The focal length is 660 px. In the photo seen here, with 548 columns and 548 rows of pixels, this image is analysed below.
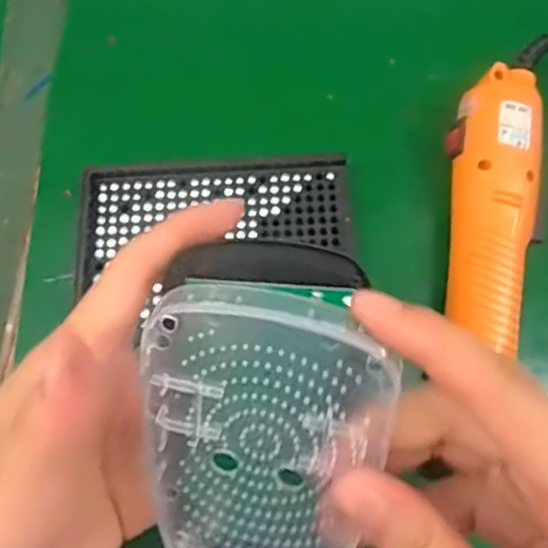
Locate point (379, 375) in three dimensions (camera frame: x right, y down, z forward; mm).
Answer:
(26, 23, 172)

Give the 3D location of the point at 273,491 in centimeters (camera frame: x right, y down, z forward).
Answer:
(0.0, 5.7, 20.0)

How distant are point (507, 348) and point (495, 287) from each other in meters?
0.03

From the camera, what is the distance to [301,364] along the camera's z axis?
6.92 inches

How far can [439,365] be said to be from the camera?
161mm

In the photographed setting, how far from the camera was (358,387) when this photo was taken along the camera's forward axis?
0.17 metres

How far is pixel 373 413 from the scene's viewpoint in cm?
17.8

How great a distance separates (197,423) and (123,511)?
0.05 meters

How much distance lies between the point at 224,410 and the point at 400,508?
0.165 feet

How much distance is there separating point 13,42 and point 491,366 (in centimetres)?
34.3

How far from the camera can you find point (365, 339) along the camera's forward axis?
170 mm

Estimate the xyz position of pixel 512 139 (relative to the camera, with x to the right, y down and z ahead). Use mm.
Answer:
(118, -68, 320)

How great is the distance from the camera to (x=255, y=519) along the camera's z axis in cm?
20.8

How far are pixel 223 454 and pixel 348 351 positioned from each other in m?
0.05

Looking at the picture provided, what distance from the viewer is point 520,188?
1.050 feet

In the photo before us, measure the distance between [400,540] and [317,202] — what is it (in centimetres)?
19.4

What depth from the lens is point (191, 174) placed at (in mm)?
348

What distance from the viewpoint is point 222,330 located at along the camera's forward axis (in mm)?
176
